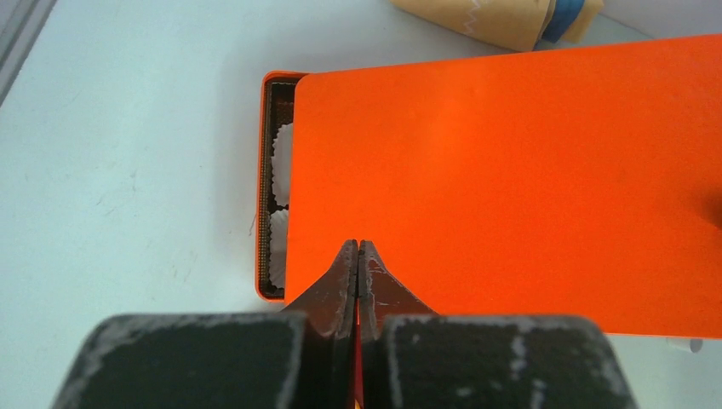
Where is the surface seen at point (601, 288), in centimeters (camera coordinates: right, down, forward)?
(15.8, 5.5, 24.0)

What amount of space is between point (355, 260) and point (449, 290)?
0.144 m

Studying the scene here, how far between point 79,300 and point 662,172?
1.537 ft

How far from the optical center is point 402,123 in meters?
0.257

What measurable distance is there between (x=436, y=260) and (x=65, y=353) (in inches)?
12.76

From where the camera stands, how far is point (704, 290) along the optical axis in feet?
0.766

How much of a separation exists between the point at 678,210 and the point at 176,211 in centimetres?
39.7

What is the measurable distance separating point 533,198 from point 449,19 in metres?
0.249

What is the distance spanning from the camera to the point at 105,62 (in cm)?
34.7

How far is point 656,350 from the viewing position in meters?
0.416

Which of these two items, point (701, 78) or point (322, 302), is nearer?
point (322, 302)

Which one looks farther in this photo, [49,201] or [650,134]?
[49,201]

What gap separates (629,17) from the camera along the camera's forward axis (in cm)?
45.4

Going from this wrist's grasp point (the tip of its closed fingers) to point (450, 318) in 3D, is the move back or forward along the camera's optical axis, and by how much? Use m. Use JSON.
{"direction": "back", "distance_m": 0.116}

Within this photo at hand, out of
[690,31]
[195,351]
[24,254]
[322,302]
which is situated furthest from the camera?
[690,31]

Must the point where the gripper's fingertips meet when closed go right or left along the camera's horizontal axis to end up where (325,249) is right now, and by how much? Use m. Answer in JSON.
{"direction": "left", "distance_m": 0.024}

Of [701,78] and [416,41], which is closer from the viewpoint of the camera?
[701,78]

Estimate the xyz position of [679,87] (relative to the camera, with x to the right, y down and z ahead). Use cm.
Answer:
(21.5, -8.0, 24.6)

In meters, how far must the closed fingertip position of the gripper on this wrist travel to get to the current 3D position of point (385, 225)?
0.103

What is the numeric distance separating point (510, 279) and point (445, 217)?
0.194ft

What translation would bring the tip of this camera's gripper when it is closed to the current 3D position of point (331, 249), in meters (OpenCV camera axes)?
(-0.020, 0.012, 0.104)

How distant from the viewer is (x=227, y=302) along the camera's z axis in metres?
0.340

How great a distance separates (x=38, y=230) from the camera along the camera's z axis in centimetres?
31.9

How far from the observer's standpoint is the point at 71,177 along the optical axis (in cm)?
32.9

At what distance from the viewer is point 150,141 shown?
1.134ft

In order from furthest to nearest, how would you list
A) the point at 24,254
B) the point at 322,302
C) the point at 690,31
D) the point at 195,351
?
the point at 690,31
the point at 24,254
the point at 322,302
the point at 195,351

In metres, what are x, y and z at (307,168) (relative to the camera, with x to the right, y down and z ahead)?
(-0.039, -0.027, 0.262)
